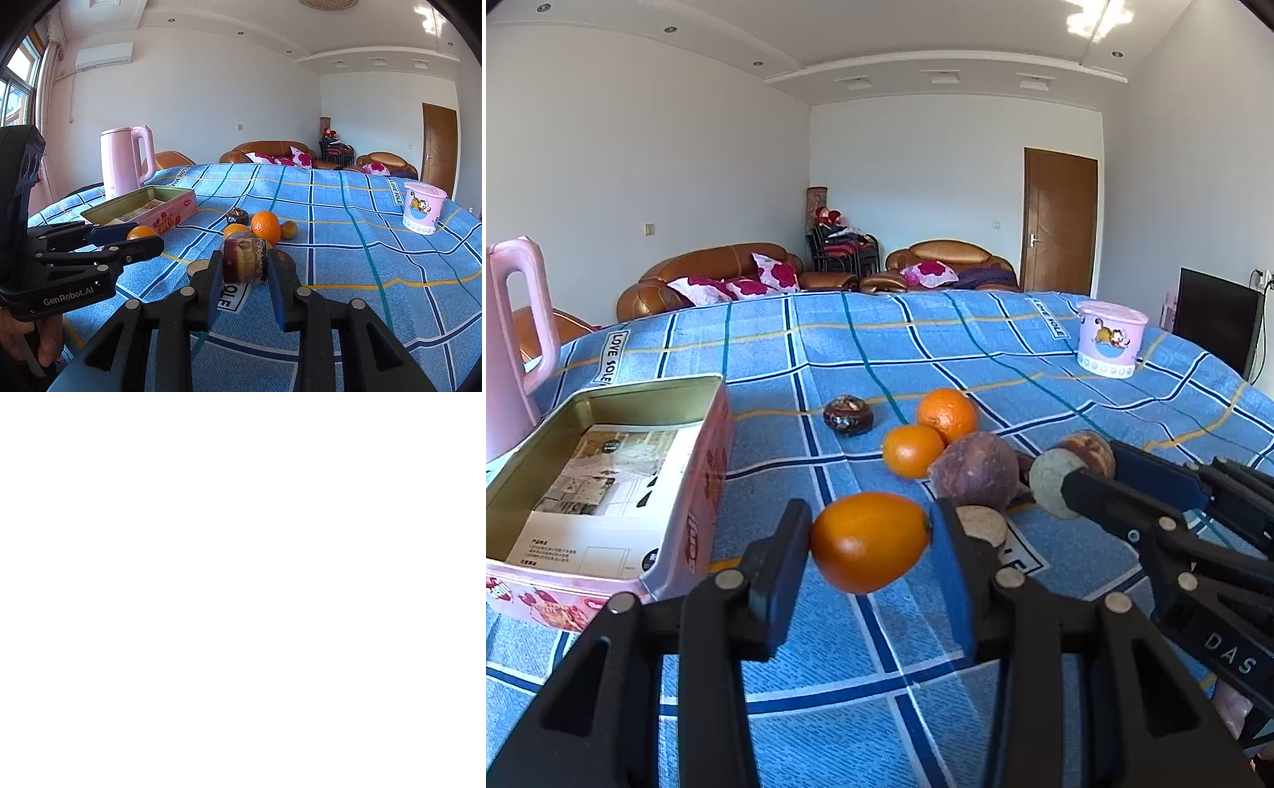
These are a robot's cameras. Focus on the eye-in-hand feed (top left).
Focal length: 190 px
From the lens, the point at column 379, row 95 is about 267 centimetres away.
The distance from the camera to the point at column 231, row 137 is 278 centimetres.
The point at column 238, row 104 appears at a camera distance of 269 centimetres.
Between the point at column 211, row 341 and the point at column 280, row 63, the object deeper in the scene is the point at column 280, row 63.
The point at column 253, row 354 has a depth from the camera of 10 centimetres.
The distance separating the point at column 253, row 354 and the point at column 311, row 129 is roughly 452 centimetres.
